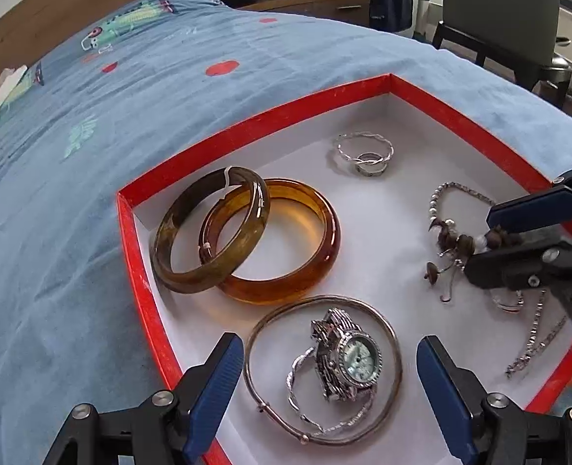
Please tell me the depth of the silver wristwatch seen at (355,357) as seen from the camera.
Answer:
The depth is 4.4 inches.
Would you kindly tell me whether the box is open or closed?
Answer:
The box is open.
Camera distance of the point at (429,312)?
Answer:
Estimated at 5.0 inches.
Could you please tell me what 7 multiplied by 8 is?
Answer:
It is 56
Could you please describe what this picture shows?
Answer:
A white box with a red rim sits on a blue patterned cloth and holds bangles, a wristwatch and other jewellery, with dark gripper parts reaching in from the edges.
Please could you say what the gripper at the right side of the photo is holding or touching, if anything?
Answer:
A beaded piece of jewellery with a chain
